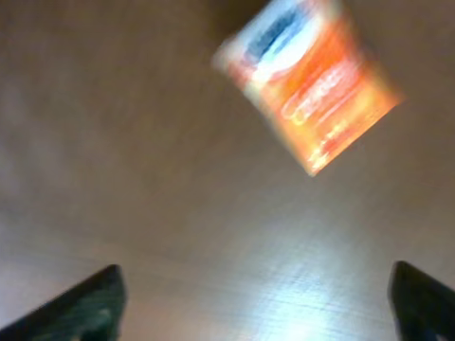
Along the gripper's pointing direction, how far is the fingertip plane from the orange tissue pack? About 2.6 inches
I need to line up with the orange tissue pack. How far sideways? Right 0.7 inches
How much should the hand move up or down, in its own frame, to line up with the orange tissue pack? Up 2.1 inches
